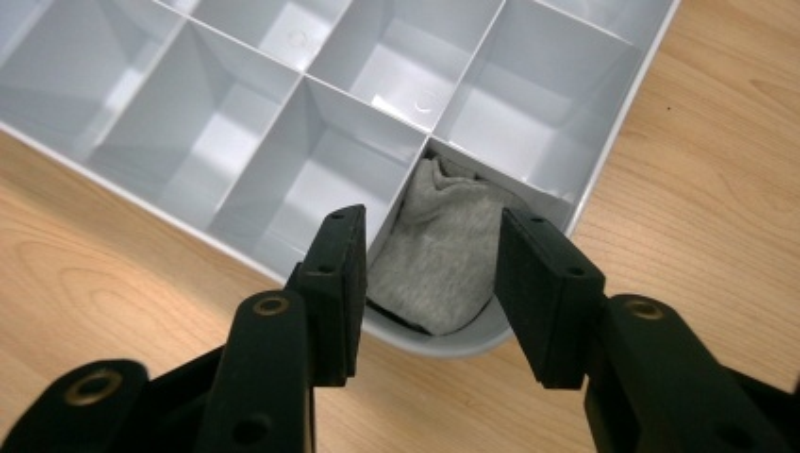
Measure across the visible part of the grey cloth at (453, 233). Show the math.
Physical span ≈ 7.1 cm
Endpoints: (413, 323), (477, 180)
Span in pixels = √((477 - 413)² + (323 - 180)²) = 157 px
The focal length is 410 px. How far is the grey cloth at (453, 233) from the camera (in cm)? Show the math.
Depth = focal length · physical span / span in pixels = 410 · 7.1 / 157 = 18.5 cm
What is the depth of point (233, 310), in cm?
21.4
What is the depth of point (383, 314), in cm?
19.2
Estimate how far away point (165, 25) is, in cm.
21.2
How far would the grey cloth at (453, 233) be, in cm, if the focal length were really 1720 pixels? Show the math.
Depth = focal length · physical span / span in pixels = 1720 · 7.1 / 157 = 77.8 cm
